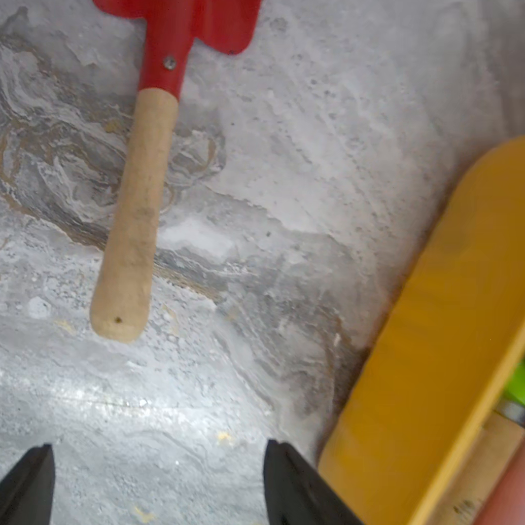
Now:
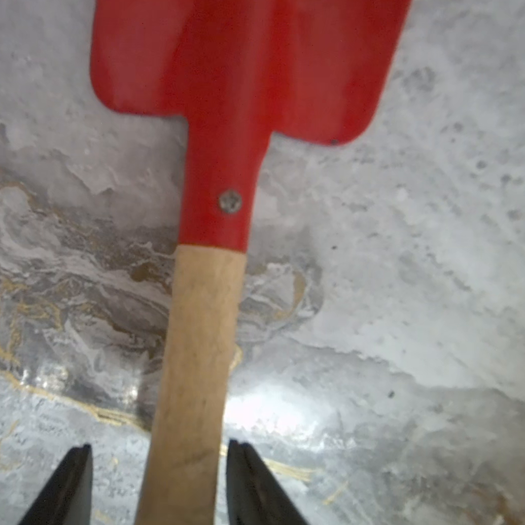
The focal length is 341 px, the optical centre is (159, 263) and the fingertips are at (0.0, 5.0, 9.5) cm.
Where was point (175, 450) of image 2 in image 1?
[131, 205]
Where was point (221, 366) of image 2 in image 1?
[158, 160]
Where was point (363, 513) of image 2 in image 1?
[253, 329]
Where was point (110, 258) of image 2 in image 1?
[90, 113]
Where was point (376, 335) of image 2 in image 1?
[258, 189]
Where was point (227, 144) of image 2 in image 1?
[168, 35]
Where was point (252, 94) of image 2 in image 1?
[184, 8]
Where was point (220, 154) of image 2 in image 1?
[164, 40]
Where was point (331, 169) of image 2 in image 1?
[230, 71]
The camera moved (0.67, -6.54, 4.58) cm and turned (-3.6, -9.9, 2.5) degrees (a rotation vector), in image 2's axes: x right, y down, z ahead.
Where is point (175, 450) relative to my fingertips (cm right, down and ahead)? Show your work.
In image 1: (131, 205)
Lens distortion: small
Corrected for the turn = (131, 205) rotated by (3.6, 9.9, -2.5) degrees = (187, 183)
Parallax in y = 183 - 450 = -267 px
Pixels from centre = 183 - 263 = -80 px
Depth = (focal length * move down - pixels from centre * move ahead) / parallax = (341 * (-6.54) - (-80) * 4.58) / (-267) = (-2230.14 - (-366.4)) / (-267) = -1863.74 / (-267) = 7.0 cm
Right of the camera: about 0.3 cm
Down from the camera: about 3.6 cm
From the fingertips = (right, down, depth) - fingertips = (0.3, 3.6, 7.0) - (0.0, 5.0, 9.5) = (0.3, -1.4, -2.5) cm
Between the fingers? no
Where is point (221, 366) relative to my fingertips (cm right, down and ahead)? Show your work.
In image 1: (158, 160)
Lens distortion: small
Corrected for the turn = (158, 160) rotated by (3.6, 9.9, -2.5) degrees = (213, 133)
Parallax in y = 133 - 366 = -233 px
Pixels from centre = 133 - 263 = -130 px
Depth = (focal length * move down - pixels from centre * move ahead) / parallax = (341 * (-6.54) - (-130) * 4.58) / (-233) = (-2230.14 - (-595.4)) / (-233) = -1634.74 / (-233) = 7.0 cm
Right of the camera = (x - centre x) * depth / focal length = (221 - 159) * 7.0 / 341 = 1.3 cm
Down from the camera = (y - centre y) * depth / focal length = (366 - 263) * 7.0 / 341 = 2.1 cm
From the fingertips = (right, down, depth) - fingertips = (1.3, 2.1, 7.0) - (0.0, 5.0, 9.5) = (1.3, -2.9, -2.5) cm
Between the fingers? no
